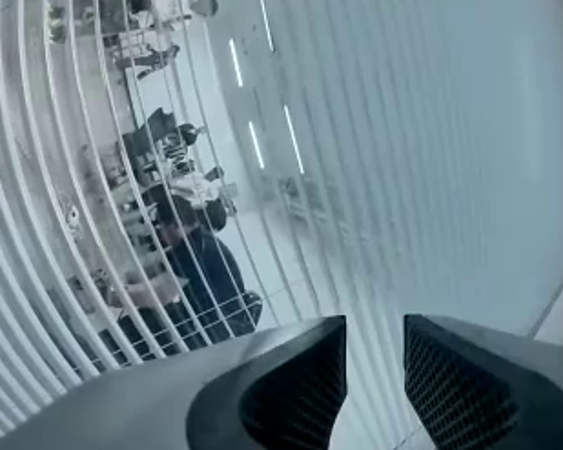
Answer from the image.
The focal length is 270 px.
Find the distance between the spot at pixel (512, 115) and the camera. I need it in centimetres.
approximately 34.7cm
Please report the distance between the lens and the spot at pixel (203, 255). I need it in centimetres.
approximately 23.8cm
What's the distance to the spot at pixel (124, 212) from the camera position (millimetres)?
approximately 211mm
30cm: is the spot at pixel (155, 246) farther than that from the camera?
no
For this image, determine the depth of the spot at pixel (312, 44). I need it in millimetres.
approximately 222mm
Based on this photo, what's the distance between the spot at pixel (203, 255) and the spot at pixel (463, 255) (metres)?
approximately 0.359m
